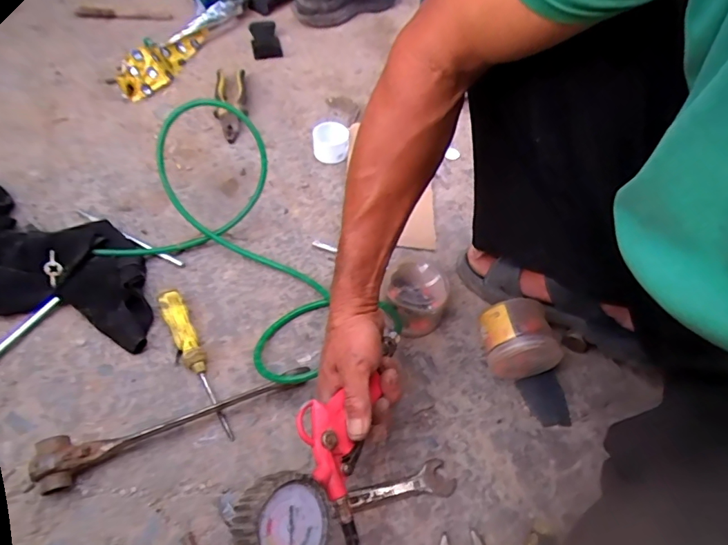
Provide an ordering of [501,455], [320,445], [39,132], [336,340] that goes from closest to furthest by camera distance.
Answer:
1. [320,445]
2. [336,340]
3. [501,455]
4. [39,132]

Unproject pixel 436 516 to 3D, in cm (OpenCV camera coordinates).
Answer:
(7.4, 25.2, 46.6)

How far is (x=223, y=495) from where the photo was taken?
0.466m

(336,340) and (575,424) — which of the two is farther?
(575,424)

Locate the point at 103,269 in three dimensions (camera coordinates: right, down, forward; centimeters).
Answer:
(-33.7, -0.4, 58.5)

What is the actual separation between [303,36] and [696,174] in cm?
97.1

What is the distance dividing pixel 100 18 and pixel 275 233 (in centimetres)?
77.4

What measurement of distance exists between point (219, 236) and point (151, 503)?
1.113ft

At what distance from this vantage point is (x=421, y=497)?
0.474 meters

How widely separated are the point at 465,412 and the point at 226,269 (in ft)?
1.200

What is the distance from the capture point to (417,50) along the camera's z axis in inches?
13.88

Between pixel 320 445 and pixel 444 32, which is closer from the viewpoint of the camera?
pixel 444 32

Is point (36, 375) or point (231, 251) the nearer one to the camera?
point (36, 375)

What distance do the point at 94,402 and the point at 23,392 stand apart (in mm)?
80

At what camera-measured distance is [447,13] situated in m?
0.328

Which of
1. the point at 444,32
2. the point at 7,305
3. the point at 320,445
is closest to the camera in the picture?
the point at 444,32

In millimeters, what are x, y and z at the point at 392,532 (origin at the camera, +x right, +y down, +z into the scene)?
(29, 261, 454)

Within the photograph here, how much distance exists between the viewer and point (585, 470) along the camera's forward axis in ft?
1.661

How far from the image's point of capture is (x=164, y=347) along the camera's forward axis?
0.558m

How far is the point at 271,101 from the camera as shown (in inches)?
34.11

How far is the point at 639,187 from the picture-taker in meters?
0.277

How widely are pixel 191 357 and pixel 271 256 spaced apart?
0.187 m

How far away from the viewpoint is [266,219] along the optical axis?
27.15 inches
